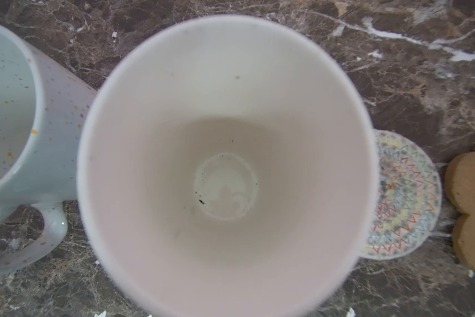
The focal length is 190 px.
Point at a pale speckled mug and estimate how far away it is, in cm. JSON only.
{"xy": [24, 103], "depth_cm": 15.1}
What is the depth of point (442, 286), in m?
0.158
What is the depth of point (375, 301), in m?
0.161
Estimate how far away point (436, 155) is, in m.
0.168
